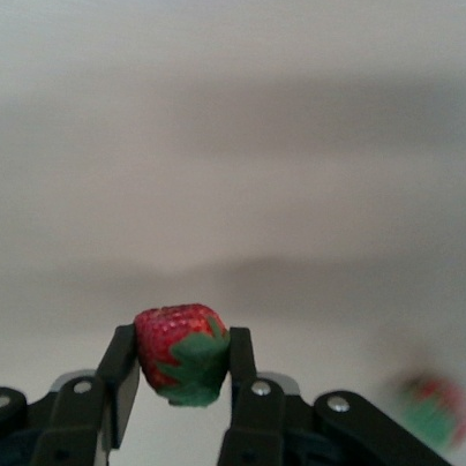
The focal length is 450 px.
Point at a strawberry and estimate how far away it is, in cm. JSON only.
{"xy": [185, 338], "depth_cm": 13.8}
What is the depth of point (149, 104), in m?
0.197
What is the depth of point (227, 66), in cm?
19.0
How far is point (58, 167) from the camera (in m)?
0.209
